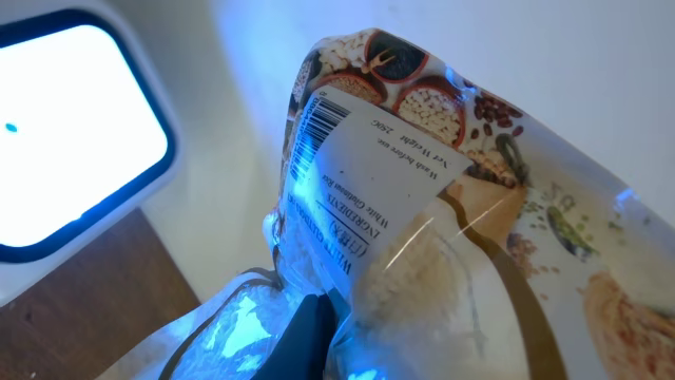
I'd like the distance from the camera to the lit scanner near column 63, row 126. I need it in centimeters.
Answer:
13.5
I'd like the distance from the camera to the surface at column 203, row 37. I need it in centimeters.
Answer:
18.1
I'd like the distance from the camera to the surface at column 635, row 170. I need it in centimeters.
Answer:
18.0
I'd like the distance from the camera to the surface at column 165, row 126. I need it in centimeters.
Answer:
17.1
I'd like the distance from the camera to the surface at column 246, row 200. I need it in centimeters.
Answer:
23.9
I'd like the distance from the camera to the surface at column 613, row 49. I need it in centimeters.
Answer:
15.2
